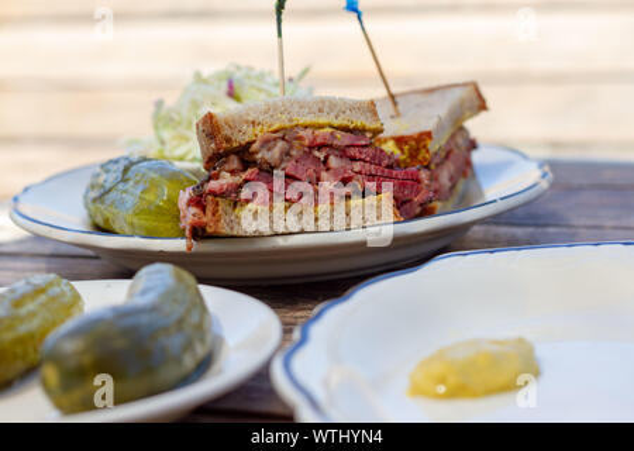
> distance from camera to the sandwich half at column 303, row 168 in centimeters?
Maybe 59.3 centimetres.
> If I'm looking through this camera, how far away is the green pickle half at column 131, row 343 in centimeters?
The green pickle half at column 131, row 343 sits about 40.5 centimetres away.
> Is the white plate at column 282, row 251 nearer than 36 centimetres to the camera or not? Answer yes or no.
no
